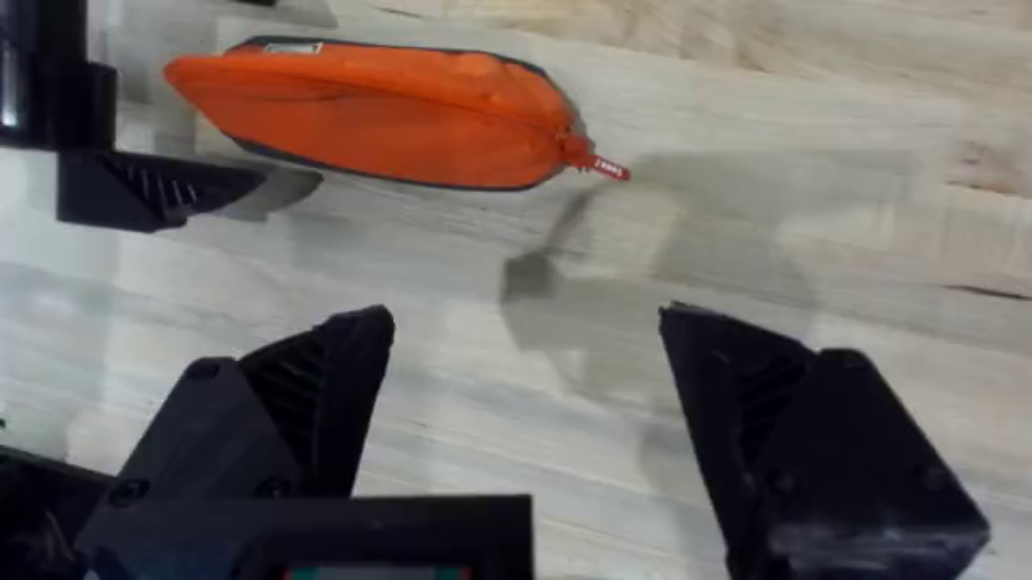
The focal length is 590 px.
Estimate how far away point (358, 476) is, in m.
0.432
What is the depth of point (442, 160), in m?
0.333
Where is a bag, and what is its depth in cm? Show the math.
Pixel: (421, 115)
Opposite edges: (185, 97), (573, 128)
Apparent size = sqrt((573 - 185)^2 + (128 - 97)^2) = 389 px
Real size: about 22.2 cm
Distance from the camera = focal length * real size / apparent size = 590 * 22.2 / 389 = 33.7 cm
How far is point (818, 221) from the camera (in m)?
0.364
